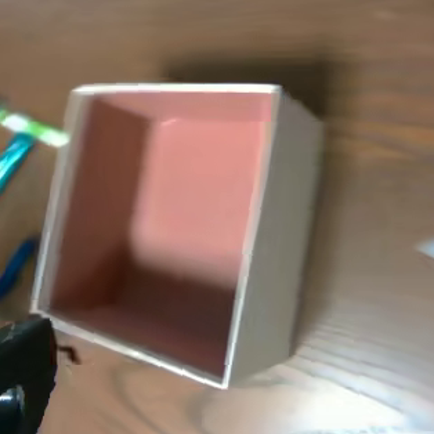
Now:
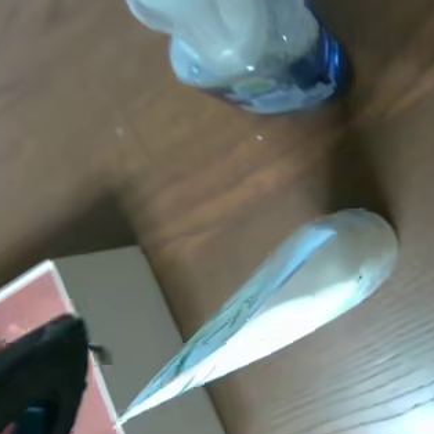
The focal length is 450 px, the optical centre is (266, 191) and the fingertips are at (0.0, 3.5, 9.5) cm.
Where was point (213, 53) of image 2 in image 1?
out of view
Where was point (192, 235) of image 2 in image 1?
[379, 146]
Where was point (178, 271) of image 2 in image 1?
[346, 166]
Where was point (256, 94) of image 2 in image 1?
out of view
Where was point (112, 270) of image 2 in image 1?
[302, 128]
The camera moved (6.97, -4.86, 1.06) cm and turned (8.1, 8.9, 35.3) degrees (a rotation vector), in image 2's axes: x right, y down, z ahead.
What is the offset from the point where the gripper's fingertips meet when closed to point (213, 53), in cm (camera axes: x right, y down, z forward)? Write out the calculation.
In image 1: out of view, so can't triangulate
Depth ≈ 19.9 cm
Right of the camera = (x - centre x) * depth / focal length = (213 - 266) * 19.9 / 450 = -2.3 cm
Down from the camera = (y - centre y) * depth / focal length = (53 - 191) * 19.9 / 450 = -6.1 cm
From the fingertips = (right, down, depth) - fingertips = (-2.3, -6.1, 19.9) - (0.0, 3.5, 9.5) = (-2.3, -9.6, 10.4) cm
Between the fingers? no
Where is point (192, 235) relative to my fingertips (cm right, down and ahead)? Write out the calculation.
In image 1: (379, 146)
Lens distortion: small
Without the rotation = (379, 146) rotated by (-8.1, -8.9, -35.3) degrees = (284, 172)
Disparity in x = 284 - 192 = 92 px
Pixels from centre = 284 - 266 = 18 px
Depth = (focal length * move right - pixels from centre * move ahead) / disparity = (450 * 6.97 - 18 * 1.06) / 92 = (3136.5 - 19.08) / 92 = 3117.42 / 92 = 33.9 cm
Right of the camera = (x - centre x) * depth / focal length = (192 - 266) * 33.9 / 450 = -5.6 cm
Down from the camera = (y - centre y) * depth / focal length = (235 - 191) * 33.9 / 450 = 3.3 cm
From the fingertips = (right, down, depth) - fingertips = (-5.6, 3.3, 33.9) - (0.0, 3.5, 9.5) = (-5.6, -0.2, 24.4) cm
Between the fingers? no
